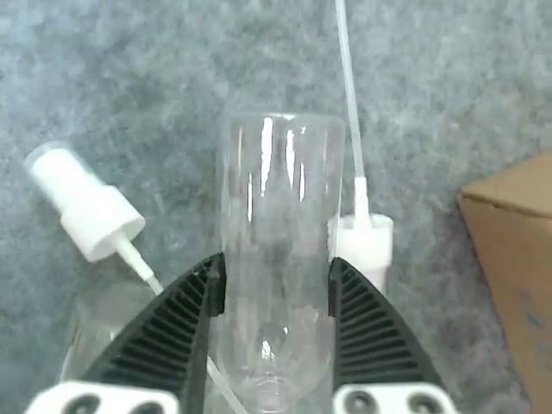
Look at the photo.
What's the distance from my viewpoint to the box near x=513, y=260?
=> 0.139 m
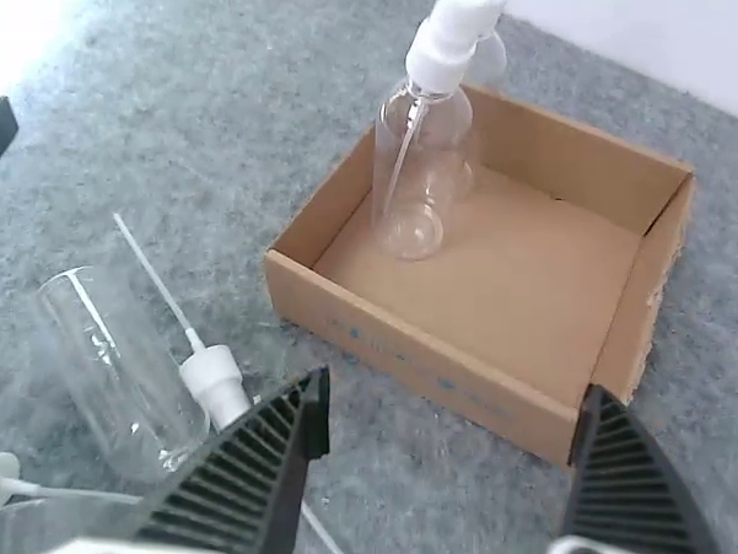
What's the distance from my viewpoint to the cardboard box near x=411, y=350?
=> 0.239 m
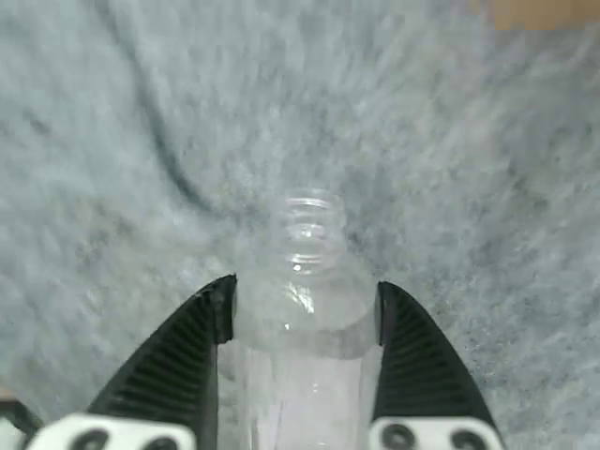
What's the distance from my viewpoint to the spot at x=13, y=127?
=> 0.143 m
